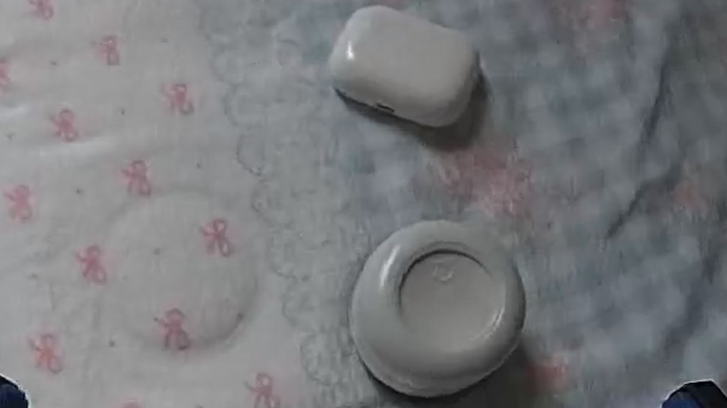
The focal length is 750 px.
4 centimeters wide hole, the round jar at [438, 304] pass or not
no
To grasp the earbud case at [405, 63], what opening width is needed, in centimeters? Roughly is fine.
A grasp on the earbud case at [405, 63] requires a jaw opening of about 6 centimeters.
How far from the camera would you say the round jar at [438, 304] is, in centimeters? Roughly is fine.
The distance between the lens and the round jar at [438, 304] is 24 centimeters.
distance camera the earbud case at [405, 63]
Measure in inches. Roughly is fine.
From the viewpoint of this photo, the earbud case at [405, 63] is 11 inches away.
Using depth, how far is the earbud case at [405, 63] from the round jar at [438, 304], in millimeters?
The estimated distance from the round jar at [438, 304] to the earbud case at [405, 63] is 100 millimeters.
